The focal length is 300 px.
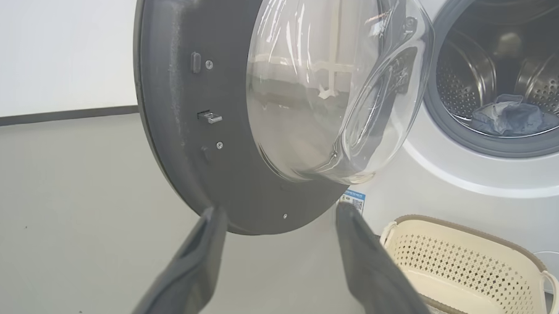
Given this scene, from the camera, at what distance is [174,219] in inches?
32.38

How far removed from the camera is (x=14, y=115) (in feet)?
4.533

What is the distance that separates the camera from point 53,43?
128.2cm

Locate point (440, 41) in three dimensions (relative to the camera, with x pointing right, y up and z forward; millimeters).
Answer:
(274, 197, 499)

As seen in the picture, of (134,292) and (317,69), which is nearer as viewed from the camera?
(317,69)

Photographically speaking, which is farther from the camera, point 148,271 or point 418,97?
point 148,271

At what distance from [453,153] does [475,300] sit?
0.304 meters

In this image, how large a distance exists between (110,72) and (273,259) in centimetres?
119.5

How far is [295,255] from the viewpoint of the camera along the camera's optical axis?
27.80 inches

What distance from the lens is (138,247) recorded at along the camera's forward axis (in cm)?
73.7

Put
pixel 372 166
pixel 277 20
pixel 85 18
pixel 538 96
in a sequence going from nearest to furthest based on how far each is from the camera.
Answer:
pixel 277 20 < pixel 372 166 < pixel 538 96 < pixel 85 18

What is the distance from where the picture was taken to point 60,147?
122.1 cm

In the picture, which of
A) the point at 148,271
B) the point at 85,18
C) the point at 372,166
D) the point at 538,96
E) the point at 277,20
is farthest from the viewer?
the point at 85,18

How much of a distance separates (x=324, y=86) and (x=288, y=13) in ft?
0.245

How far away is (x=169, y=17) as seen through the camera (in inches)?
8.74

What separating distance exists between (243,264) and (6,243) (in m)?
0.606

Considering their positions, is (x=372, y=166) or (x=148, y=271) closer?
(x=372, y=166)

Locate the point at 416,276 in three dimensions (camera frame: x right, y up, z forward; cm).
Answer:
(29.8, -26.2, 64.0)

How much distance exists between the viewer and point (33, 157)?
3.800ft

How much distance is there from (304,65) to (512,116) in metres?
0.519

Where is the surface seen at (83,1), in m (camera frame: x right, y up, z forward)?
(-0.799, 0.637, 1.234)

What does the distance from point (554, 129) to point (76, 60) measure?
1645 millimetres

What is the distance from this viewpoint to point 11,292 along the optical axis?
0.626 meters
